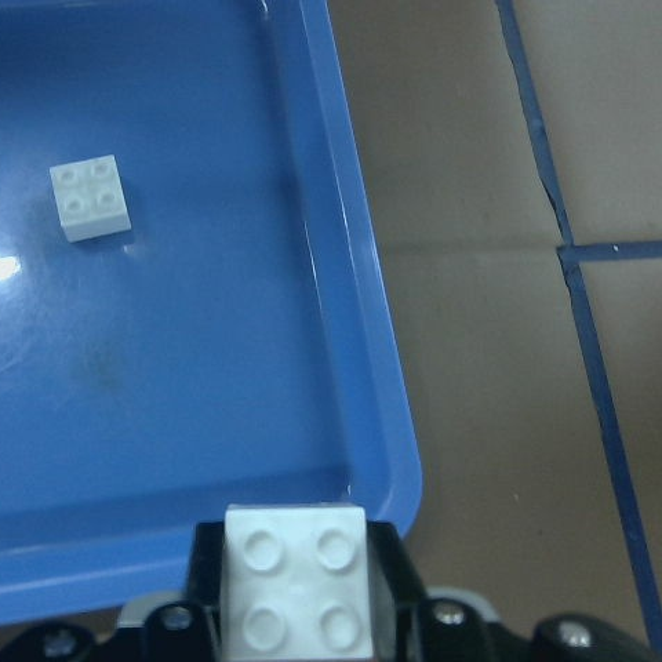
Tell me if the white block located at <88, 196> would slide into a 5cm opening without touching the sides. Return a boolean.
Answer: True
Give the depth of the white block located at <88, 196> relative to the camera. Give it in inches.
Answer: 12.2in.
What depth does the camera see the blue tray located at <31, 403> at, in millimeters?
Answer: Its depth is about 301mm.
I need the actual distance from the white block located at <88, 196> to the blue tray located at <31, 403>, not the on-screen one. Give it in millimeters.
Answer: 102mm or so.
